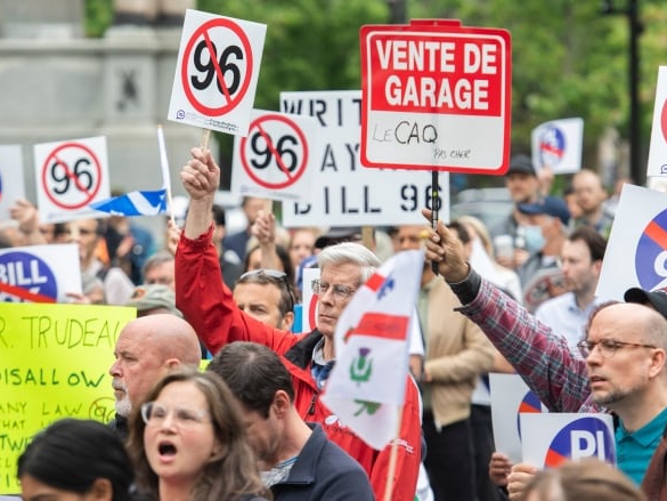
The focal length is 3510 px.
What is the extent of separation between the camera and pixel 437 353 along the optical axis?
20714 millimetres

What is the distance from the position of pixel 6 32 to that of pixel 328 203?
92.3 feet

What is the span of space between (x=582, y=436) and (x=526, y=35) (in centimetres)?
5433

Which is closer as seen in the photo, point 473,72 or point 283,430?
point 283,430

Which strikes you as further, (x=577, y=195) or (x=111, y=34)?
(x=111, y=34)

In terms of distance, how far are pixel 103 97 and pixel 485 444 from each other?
26.6 m

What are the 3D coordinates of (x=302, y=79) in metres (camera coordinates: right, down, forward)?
(-0.60, -3.34, 68.70)

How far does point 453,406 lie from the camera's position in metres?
20.4

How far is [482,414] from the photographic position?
21.5 meters

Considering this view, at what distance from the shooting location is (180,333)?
12.7m

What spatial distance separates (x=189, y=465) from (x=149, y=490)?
19.1 inches

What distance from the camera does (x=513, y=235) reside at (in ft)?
91.9

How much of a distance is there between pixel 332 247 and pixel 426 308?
6.47m

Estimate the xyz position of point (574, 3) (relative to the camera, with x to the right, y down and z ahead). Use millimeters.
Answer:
(4493, -4600, 65588)

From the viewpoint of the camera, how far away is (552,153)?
35.9 m

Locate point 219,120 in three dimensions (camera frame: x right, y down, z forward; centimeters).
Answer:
(-52, -59, 1588)

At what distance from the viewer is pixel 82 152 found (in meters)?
23.3

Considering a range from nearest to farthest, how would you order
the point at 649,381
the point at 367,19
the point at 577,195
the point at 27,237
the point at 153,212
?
the point at 649,381
the point at 153,212
the point at 27,237
the point at 577,195
the point at 367,19

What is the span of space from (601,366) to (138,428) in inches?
83.5

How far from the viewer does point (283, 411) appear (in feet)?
36.6

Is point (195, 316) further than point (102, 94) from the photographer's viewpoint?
No

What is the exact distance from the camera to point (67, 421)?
9820mm

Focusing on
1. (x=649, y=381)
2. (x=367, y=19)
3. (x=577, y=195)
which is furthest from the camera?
(x=367, y=19)
